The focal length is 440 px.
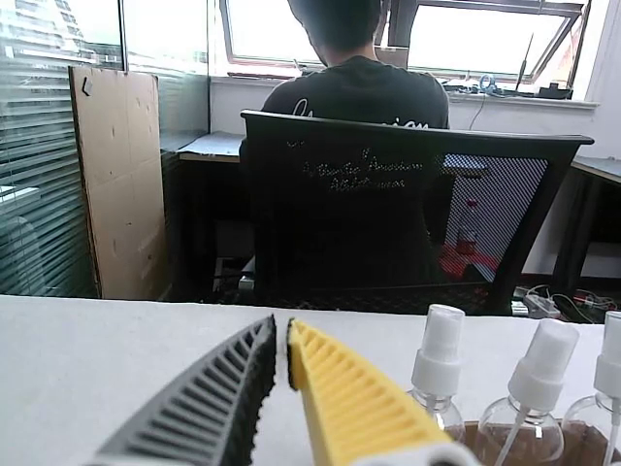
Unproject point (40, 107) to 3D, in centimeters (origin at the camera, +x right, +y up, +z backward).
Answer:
(-52.5, 24.8, -85.3)

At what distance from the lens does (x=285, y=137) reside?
0.620m

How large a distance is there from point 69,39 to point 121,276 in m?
0.569

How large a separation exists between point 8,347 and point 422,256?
0.574m

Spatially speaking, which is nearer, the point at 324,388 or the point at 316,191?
the point at 324,388

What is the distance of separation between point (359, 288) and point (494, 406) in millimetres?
519

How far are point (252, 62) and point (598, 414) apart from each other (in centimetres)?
224.2

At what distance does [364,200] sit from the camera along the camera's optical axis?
671mm

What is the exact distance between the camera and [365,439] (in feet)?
0.267

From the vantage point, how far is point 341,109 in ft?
2.883

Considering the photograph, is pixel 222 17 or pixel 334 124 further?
pixel 222 17

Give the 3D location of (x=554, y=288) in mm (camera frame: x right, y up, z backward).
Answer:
(1238, -274, -2233)

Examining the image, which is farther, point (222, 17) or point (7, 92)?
point (222, 17)

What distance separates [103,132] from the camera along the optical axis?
1.036m

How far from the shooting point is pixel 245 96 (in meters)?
2.035

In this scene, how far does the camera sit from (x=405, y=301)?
2.498 feet

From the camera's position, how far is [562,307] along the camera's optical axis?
203.8cm

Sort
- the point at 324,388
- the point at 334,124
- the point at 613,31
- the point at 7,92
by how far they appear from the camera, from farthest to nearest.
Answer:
1. the point at 613,31
2. the point at 7,92
3. the point at 334,124
4. the point at 324,388

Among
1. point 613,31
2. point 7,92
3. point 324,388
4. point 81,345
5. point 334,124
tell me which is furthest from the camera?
point 613,31

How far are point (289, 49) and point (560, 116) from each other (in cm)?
134.2

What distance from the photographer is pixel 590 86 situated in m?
2.037

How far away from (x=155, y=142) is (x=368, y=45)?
748 millimetres

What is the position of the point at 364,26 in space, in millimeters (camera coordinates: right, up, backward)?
(109, 423, -895)
